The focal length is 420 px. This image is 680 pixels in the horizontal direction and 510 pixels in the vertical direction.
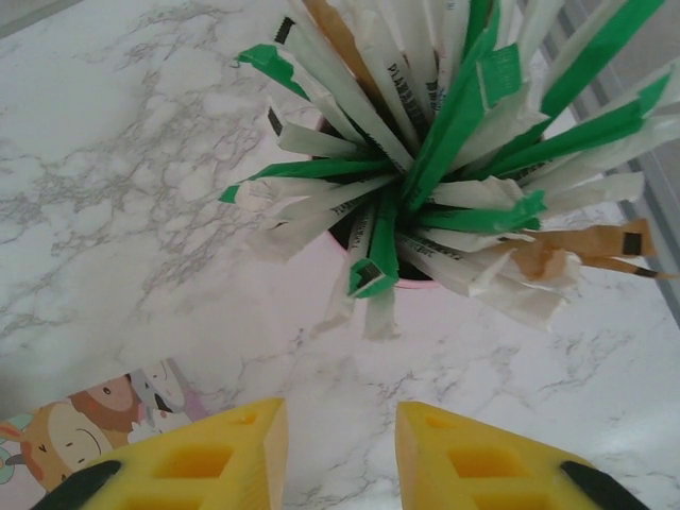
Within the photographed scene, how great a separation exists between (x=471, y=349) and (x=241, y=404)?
0.187 m

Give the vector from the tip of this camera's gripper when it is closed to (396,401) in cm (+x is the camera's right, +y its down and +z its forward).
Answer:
(4.4, 7.5, 23.3)

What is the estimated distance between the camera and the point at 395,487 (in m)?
0.322

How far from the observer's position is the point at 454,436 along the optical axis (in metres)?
0.073

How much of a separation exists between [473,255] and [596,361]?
0.800 feet

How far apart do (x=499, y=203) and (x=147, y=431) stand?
25.3cm

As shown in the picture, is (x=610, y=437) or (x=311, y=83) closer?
(x=311, y=83)

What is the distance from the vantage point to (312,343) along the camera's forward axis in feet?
1.094

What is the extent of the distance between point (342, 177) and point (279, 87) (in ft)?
0.666

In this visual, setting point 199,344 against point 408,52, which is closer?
point 408,52

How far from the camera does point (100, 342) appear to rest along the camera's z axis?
347mm

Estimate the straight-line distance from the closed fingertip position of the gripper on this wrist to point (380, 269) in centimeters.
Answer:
5.9

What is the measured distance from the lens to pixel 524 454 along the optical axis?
6.6 cm

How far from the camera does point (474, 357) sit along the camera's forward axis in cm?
32.3

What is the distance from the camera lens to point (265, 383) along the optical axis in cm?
33.4

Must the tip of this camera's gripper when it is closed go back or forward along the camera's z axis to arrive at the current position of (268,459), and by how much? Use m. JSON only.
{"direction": "back", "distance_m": 0.020}

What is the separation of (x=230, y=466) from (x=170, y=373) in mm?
295

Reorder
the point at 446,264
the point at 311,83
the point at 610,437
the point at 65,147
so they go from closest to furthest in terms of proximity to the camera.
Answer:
the point at 311,83 < the point at 446,264 < the point at 610,437 < the point at 65,147

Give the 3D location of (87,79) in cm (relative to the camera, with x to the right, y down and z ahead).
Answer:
(-22.1, -15.7, 36.3)

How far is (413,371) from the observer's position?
32.6 centimetres

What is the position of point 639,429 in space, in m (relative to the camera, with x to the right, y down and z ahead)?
(0.225, 0.129, 0.312)

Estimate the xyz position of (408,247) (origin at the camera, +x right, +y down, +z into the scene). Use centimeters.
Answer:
(3.2, -0.5, 19.8)

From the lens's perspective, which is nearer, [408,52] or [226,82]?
[408,52]

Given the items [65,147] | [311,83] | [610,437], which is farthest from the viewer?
[65,147]

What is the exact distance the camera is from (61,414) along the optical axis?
21.4cm

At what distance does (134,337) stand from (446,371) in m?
0.255

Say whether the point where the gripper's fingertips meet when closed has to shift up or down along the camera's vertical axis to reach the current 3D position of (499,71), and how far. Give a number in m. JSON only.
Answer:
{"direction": "up", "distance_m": 0.084}
